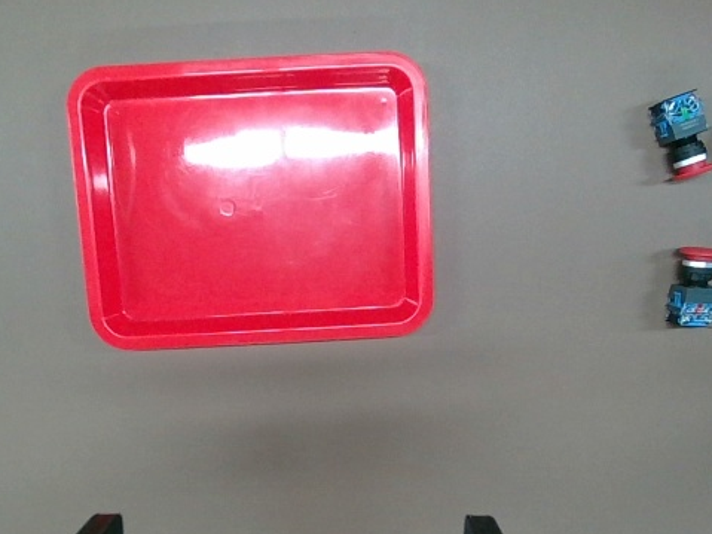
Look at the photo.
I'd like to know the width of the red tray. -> It's about 329 millimeters across.
